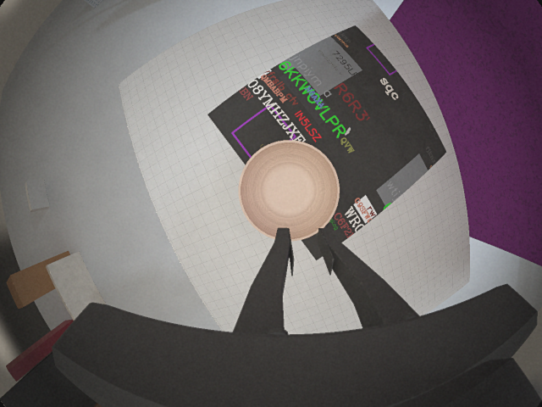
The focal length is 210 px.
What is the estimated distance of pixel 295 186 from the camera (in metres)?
0.302

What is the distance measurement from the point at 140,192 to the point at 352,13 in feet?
4.576

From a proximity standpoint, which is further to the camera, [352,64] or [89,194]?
[89,194]

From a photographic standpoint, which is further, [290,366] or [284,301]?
[284,301]

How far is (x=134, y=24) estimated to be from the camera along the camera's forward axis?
1004 mm

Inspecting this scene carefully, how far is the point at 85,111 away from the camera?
3.669ft

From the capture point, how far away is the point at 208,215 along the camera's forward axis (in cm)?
31.9

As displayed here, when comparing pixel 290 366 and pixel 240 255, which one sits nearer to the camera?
pixel 290 366

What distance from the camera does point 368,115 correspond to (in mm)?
286

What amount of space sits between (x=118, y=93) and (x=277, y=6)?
1.476 meters

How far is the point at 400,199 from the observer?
301mm

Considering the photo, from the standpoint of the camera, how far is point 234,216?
0.317m

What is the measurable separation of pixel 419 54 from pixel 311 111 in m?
0.463

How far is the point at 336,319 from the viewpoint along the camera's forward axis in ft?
1.095

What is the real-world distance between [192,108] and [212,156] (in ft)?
0.297

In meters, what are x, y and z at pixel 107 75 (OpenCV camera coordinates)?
(-1.313, -1.028, 1.073)

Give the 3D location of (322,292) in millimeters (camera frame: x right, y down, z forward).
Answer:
(88, 151, 327)

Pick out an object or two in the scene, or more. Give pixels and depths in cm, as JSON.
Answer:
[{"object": "bowl", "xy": [289, 189], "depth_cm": 30.3}]
